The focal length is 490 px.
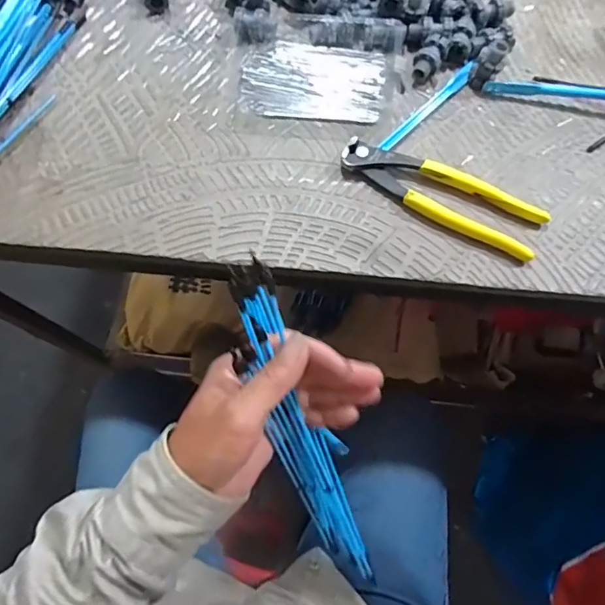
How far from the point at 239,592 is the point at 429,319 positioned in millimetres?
644

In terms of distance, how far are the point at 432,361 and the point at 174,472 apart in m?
0.75

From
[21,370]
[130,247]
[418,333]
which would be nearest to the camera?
[130,247]

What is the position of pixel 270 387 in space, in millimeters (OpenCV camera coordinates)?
(-18, 47, 270)

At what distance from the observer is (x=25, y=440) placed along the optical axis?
1.07m

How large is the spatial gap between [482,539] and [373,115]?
2.980 ft

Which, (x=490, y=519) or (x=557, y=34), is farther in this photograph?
(x=490, y=519)

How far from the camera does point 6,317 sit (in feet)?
2.52

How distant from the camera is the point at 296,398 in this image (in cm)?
31.0

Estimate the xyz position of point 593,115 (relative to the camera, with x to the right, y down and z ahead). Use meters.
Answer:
(0.250, -0.161, 0.417)

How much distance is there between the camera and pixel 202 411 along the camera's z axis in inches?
10.70

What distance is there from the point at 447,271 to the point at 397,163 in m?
0.10

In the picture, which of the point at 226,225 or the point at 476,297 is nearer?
the point at 226,225

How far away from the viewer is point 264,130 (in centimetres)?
41.6

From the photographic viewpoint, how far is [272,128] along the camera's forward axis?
1.369ft

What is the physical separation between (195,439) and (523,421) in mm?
868

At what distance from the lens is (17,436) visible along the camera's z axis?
1060 mm

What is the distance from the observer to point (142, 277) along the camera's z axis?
987mm

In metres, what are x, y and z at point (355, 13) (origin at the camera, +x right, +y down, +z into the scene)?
(0.047, -0.258, 0.433)

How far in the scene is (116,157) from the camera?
16.08 inches

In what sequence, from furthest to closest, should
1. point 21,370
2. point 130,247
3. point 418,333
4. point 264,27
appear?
point 21,370
point 418,333
point 264,27
point 130,247

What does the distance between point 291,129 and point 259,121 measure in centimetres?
2.9
